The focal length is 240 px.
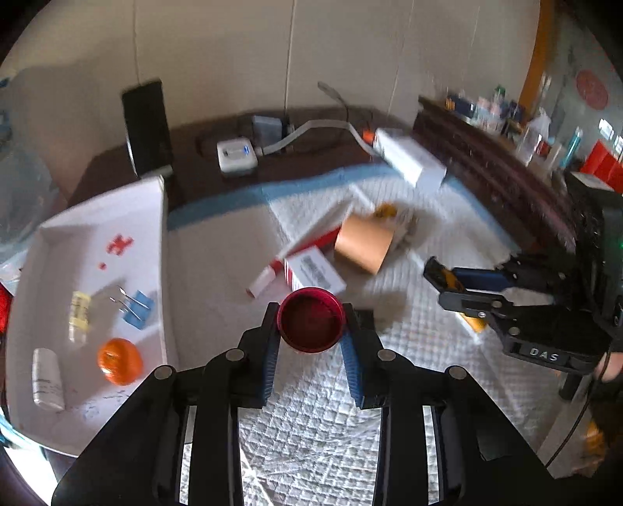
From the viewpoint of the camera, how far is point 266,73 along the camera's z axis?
1.604ft

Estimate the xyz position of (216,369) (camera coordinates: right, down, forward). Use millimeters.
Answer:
(-30, 38, 68)

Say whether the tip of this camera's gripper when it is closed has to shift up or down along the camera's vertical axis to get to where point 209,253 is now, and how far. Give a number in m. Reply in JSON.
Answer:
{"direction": "up", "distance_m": 0.037}

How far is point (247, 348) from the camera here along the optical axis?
0.084 metres

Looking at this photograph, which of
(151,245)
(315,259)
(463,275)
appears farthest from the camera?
(151,245)

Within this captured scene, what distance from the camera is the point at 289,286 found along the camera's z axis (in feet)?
0.735

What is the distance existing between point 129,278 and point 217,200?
14.7cm

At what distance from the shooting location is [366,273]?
241mm

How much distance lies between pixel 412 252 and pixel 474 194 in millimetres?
260

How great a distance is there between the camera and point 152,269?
0.218 metres

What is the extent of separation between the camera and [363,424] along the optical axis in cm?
14.9

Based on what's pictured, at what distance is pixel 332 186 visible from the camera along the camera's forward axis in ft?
1.089

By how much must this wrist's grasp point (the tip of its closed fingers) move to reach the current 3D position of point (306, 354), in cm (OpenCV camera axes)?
(-0.1, 4.7, 5.4)

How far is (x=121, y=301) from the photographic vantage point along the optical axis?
7.40 inches

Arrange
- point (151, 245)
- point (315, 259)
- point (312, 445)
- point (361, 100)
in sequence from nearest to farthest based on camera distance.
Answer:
point (312, 445) → point (315, 259) → point (151, 245) → point (361, 100)

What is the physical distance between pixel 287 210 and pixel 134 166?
26.6 cm

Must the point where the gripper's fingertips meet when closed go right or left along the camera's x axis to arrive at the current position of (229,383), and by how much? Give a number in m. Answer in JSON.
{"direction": "left", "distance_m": 0.024}

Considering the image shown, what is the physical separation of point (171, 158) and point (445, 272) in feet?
1.312

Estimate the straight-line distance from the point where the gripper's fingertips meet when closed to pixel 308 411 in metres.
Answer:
0.088

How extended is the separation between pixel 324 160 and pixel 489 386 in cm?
39.6

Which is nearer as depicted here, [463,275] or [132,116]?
[463,275]

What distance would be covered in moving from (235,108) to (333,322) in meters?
0.632

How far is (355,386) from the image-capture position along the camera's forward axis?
0.241 ft

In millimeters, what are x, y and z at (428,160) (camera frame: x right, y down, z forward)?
(203, -160, 350)

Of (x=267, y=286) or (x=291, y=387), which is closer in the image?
(x=291, y=387)

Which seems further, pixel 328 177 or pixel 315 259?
pixel 328 177

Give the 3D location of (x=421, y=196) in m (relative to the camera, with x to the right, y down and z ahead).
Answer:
(0.177, -0.092, 0.342)
